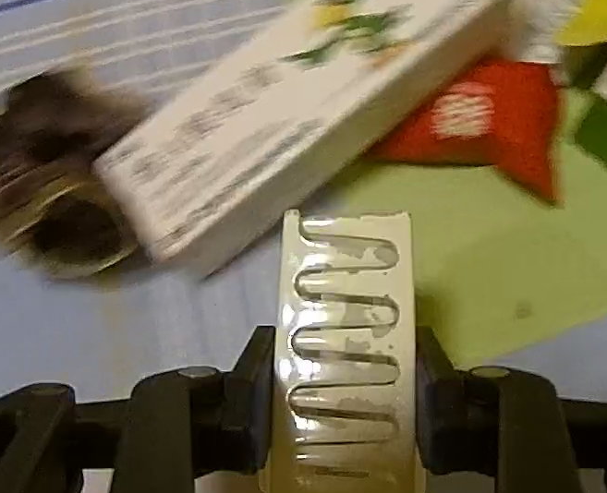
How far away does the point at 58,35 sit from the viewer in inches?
9.01

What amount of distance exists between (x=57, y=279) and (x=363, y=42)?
0.367ft

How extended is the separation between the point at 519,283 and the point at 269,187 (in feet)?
0.26

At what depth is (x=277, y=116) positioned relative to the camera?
17.6 centimetres

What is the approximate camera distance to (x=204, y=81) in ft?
0.60

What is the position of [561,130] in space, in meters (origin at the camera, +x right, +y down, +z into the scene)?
(0.084, -0.037, 0.212)

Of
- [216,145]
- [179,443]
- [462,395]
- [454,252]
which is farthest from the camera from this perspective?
[454,252]

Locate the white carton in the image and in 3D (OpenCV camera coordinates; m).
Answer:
(309, 107), at (0.001, -0.036, 0.175)

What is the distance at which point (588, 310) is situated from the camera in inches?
7.50

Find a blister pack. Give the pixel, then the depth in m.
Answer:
(346, 329), 0.131 m

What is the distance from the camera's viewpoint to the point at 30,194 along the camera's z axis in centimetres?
16.3

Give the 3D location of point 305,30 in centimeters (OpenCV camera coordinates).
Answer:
(0.0, -5.8, 18.0)

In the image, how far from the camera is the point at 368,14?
17.7 centimetres

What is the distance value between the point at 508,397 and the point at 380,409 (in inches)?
1.40

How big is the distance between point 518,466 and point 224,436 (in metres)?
0.04

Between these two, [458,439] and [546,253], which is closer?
[458,439]

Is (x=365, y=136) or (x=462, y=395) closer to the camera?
(x=462, y=395)

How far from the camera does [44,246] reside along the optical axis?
0.18 m

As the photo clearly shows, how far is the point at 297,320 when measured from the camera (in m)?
0.13
